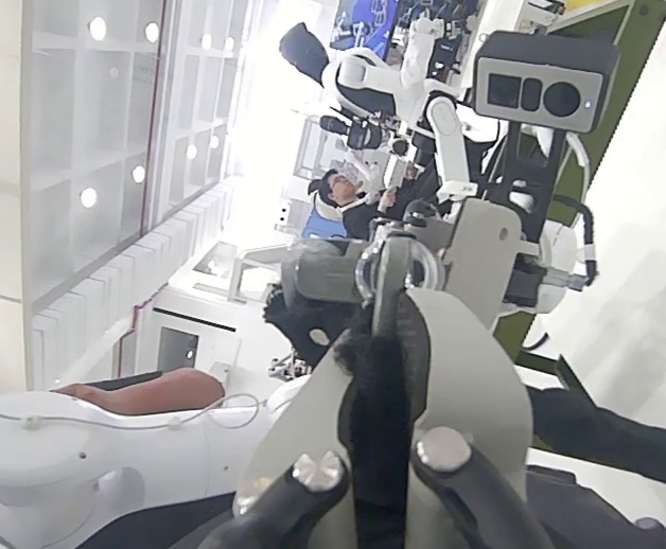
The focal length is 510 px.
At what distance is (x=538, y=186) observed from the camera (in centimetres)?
27.3

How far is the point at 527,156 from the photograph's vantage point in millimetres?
277

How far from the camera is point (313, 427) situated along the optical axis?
0.323ft

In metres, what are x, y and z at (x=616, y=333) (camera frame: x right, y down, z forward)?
(0.255, 0.052, 0.433)

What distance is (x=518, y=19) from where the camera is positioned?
6.603 ft

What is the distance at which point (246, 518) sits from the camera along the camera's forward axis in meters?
0.077

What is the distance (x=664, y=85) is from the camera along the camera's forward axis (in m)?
0.473

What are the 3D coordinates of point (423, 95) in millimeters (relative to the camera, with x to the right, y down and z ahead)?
(389, -758, 2244)

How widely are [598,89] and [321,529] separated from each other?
243mm

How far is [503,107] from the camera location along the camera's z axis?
0.268m

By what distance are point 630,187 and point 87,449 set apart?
55.6cm

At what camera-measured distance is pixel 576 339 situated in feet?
1.630

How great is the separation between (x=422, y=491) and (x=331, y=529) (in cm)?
1.7

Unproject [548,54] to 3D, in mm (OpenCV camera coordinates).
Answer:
(105, -107, 251)

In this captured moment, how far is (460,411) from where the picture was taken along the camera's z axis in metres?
0.099
